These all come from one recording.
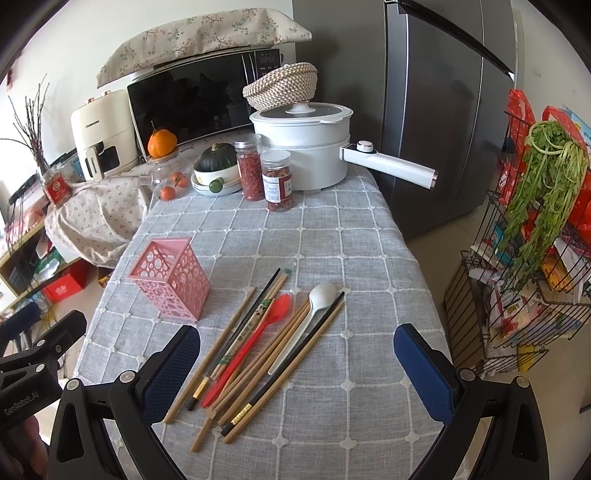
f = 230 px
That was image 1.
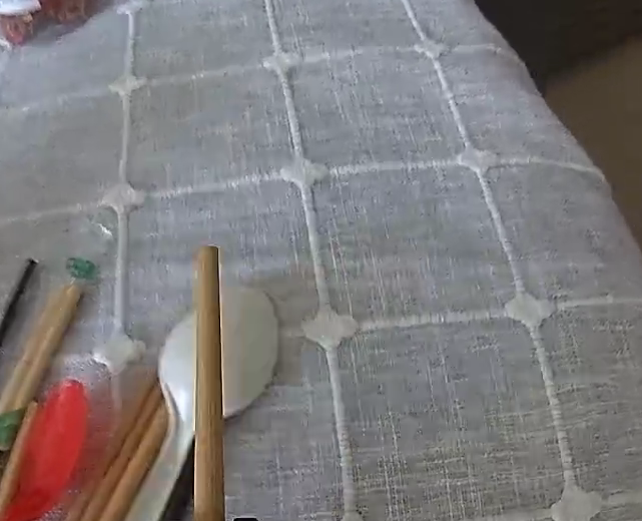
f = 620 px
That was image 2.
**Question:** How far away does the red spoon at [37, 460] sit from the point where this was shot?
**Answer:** 7 in.

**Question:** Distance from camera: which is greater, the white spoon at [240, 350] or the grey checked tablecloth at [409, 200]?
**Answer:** The grey checked tablecloth.

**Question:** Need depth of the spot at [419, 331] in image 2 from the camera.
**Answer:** 8 in.

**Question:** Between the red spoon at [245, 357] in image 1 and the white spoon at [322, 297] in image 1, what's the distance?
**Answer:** 5 in.

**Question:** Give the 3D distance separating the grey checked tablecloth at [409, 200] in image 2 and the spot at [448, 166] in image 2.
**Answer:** 1 in.

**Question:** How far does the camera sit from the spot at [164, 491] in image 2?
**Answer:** 7 in.

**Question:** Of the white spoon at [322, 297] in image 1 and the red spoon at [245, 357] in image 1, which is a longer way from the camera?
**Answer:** The white spoon.

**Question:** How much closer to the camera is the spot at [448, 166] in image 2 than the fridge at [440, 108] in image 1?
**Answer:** 9 in.

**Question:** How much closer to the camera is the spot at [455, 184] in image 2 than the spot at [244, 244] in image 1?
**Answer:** 7 in.

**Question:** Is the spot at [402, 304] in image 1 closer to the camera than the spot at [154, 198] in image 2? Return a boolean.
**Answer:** False

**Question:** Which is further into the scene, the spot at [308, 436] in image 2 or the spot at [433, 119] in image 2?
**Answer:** The spot at [433, 119] in image 2.

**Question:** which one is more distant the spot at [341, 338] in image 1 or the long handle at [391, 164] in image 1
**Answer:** The long handle at [391, 164] in image 1.

